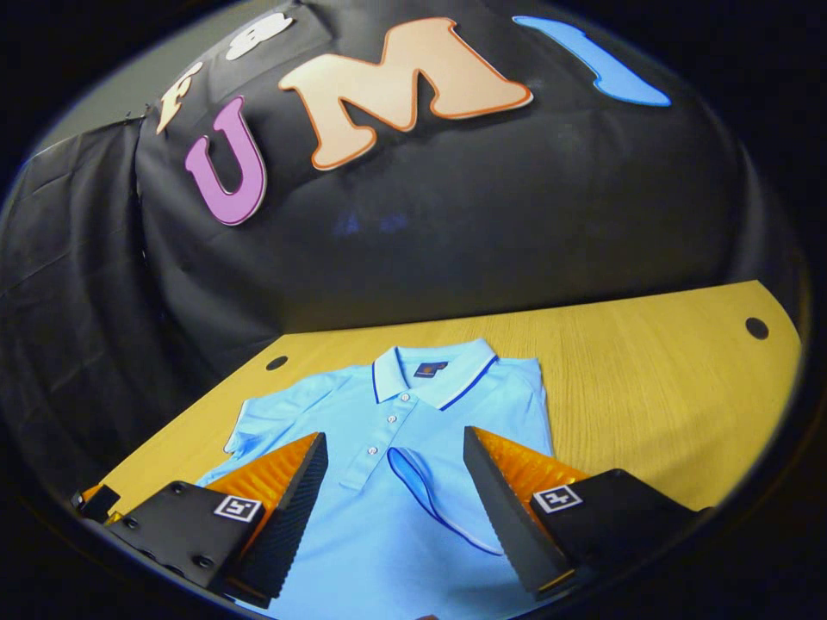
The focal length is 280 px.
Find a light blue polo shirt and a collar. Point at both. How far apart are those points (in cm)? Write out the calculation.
Light blue polo shirt: pixel (390, 466), depth ~ 21.0 cm
Collar: pixel (467, 356), depth ~ 34.3 cm
Offset in the image plane ~ 13.4 cm
Depth offset = 34.3 - 21.0 = 13.3 cm
Total distance = sqrt(offset in the image plane**2 + depth offset**2) = sqrt(13.4**2 + 13.3**2) = 18.9 cm
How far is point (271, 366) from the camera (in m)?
0.523
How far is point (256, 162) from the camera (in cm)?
39.2
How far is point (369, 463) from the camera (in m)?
0.233
